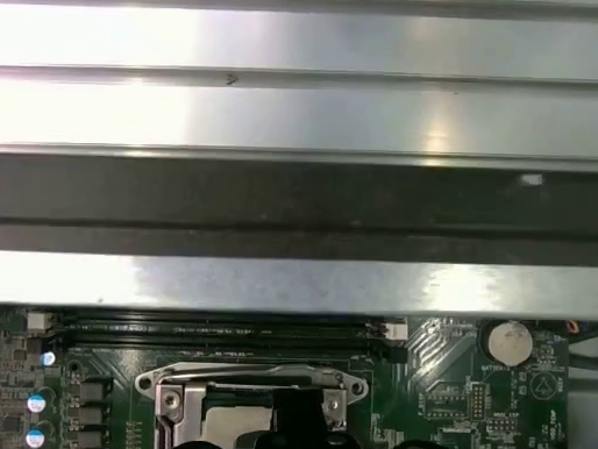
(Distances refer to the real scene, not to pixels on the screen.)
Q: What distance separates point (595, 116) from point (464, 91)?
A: approximately 6.8 centimetres
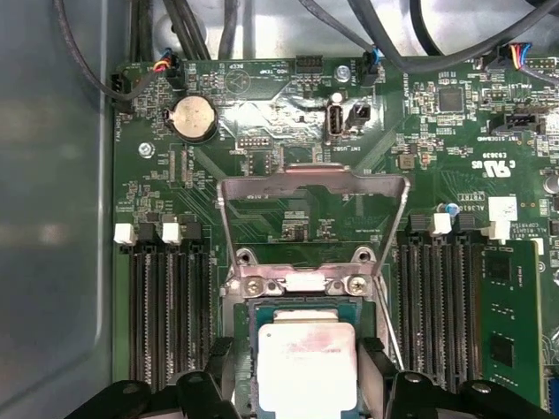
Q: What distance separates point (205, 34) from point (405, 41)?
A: approximately 10.6 centimetres
